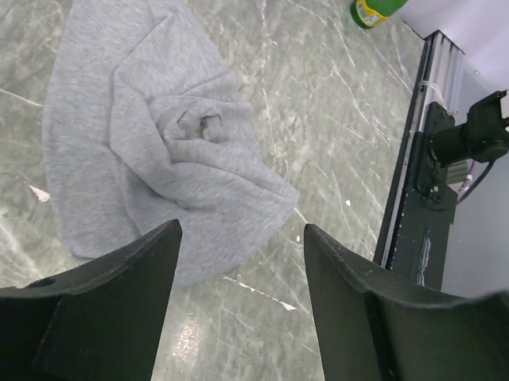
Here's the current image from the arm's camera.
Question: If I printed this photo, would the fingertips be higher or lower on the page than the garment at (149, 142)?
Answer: Lower.

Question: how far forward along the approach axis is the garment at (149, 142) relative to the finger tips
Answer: 0.135 metres.

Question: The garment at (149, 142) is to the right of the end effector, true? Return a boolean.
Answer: False

